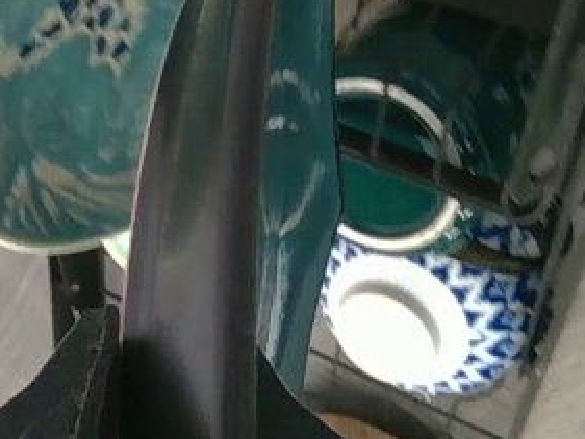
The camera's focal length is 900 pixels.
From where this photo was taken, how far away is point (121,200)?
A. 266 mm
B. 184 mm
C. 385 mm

A. 266 mm

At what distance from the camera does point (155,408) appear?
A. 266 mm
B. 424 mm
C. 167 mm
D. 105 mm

D. 105 mm

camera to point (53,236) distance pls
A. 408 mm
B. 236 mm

B. 236 mm

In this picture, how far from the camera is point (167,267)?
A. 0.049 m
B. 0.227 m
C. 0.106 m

C. 0.106 m

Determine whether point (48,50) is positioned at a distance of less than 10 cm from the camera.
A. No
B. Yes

A. No

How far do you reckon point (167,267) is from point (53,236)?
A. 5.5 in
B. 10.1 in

A. 5.5 in

